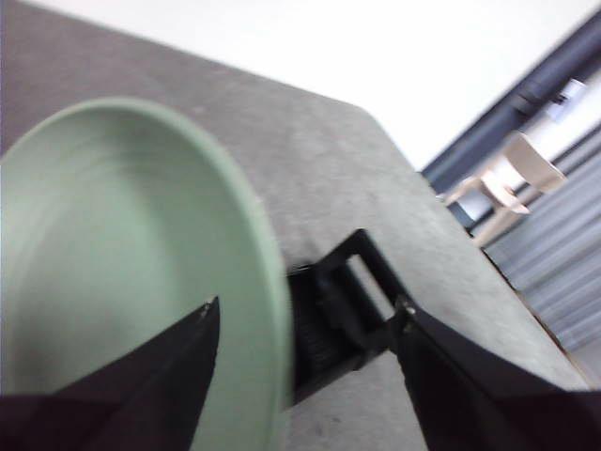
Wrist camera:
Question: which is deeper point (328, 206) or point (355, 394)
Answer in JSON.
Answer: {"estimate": "point (328, 206)"}

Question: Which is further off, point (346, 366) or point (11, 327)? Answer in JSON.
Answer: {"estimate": "point (346, 366)"}

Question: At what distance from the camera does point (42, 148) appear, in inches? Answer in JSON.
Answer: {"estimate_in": 8.2}

